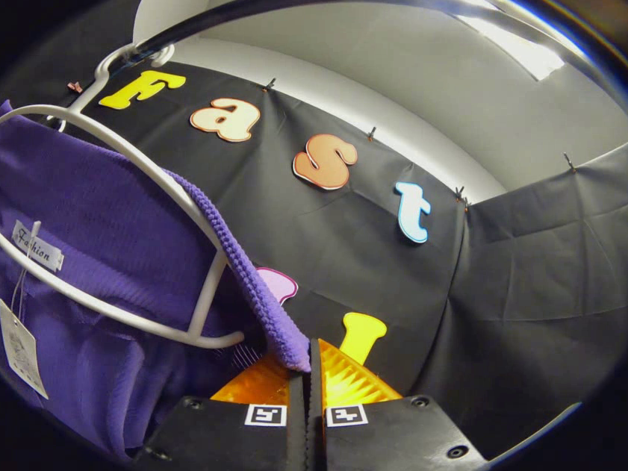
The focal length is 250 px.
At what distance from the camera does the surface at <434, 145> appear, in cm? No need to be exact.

That's 159 centimetres.

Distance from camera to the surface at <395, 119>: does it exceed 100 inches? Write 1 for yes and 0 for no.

0

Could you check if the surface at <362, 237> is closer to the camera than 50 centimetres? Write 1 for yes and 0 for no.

0

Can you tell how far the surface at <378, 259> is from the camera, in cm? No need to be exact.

It's about 72 centimetres away.

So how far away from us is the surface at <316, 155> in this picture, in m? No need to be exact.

It's about 0.75 metres away.

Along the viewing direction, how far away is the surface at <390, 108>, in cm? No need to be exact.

The depth is 152 centimetres.

